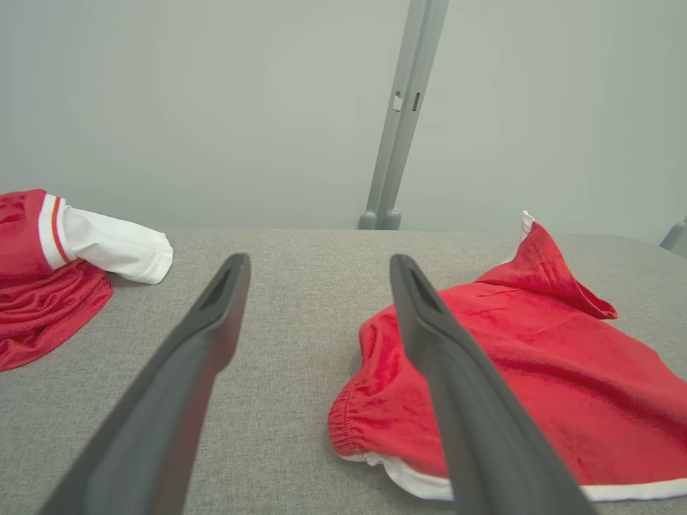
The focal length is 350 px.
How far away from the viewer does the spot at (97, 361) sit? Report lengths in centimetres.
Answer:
22.7 centimetres or so.
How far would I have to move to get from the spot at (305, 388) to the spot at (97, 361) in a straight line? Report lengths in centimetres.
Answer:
roughly 14.7 centimetres
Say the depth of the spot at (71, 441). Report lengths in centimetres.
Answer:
About 18.5 centimetres from the camera.
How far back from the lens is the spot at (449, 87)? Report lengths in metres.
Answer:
It's about 0.660 metres away.
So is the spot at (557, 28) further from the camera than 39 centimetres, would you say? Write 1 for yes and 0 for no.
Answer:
1
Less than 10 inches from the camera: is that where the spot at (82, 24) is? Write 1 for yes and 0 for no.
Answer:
0
